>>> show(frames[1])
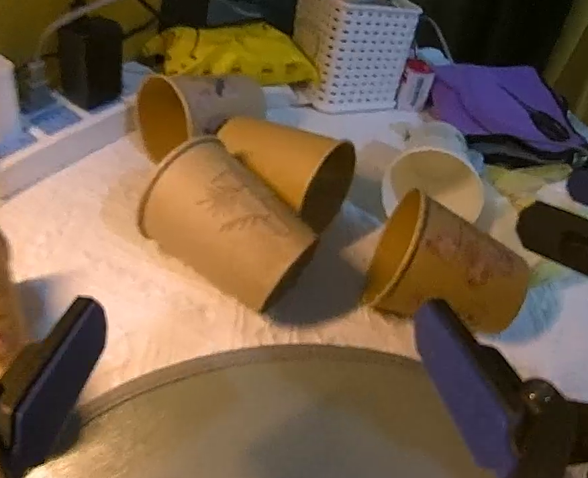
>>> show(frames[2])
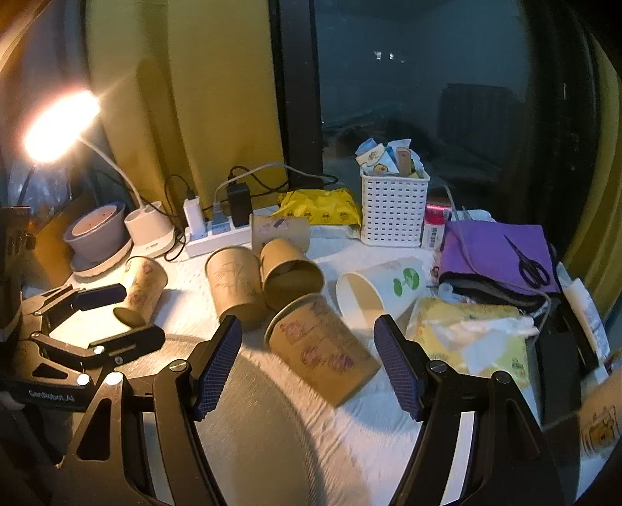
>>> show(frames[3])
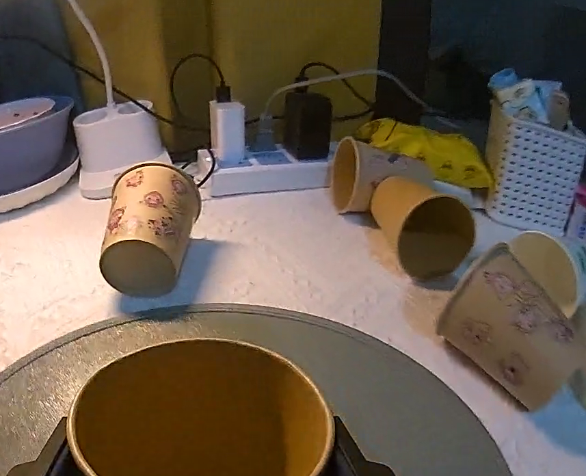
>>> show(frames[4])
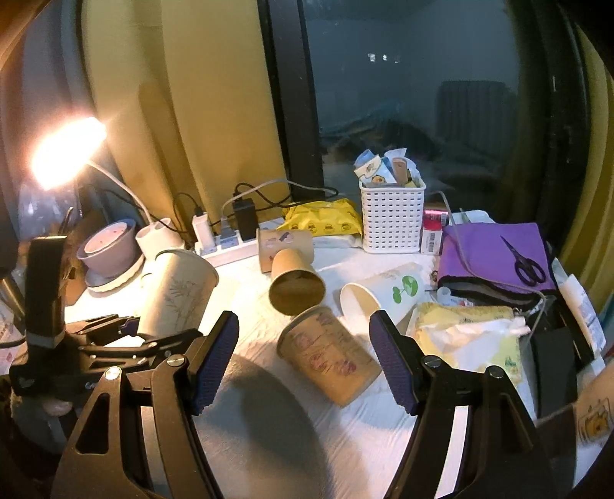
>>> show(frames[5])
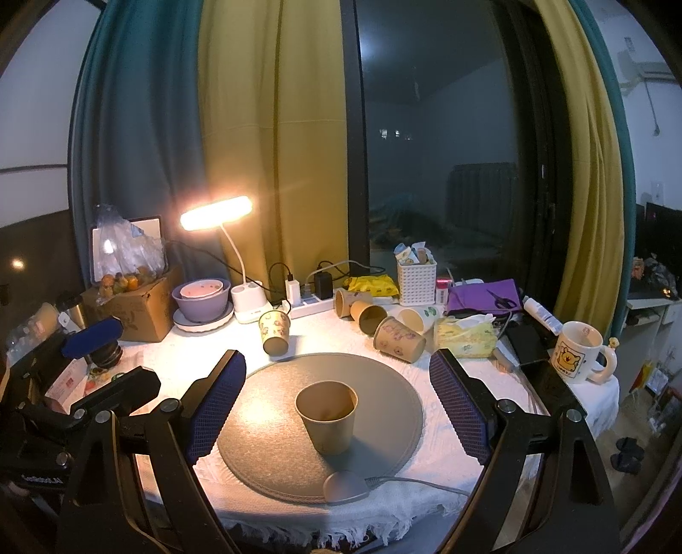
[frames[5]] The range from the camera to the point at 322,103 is 53.2 cm.
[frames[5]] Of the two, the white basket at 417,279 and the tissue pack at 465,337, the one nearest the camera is the tissue pack.
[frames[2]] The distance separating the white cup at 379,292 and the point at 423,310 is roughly 5.0 cm.
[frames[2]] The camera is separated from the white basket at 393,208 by 32.9 cm.
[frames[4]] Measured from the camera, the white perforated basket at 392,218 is 34.2 cm away.
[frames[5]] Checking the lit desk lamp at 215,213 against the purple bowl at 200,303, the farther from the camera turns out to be the purple bowl.
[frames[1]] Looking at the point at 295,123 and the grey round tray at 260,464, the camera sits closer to the grey round tray at 260,464.
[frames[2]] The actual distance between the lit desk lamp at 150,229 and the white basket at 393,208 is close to 44.0 cm.
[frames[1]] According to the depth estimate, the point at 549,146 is 37.5 cm from the camera.
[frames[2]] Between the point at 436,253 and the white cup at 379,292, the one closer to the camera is the white cup at 379,292.
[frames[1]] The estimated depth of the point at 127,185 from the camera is 27.5 cm.
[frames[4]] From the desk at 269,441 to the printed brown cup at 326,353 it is 10.5 cm.
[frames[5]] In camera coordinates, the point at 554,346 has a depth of 39.5 cm.
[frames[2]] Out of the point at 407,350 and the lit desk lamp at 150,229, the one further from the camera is the lit desk lamp at 150,229.
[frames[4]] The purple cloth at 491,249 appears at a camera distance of 27.9 cm.
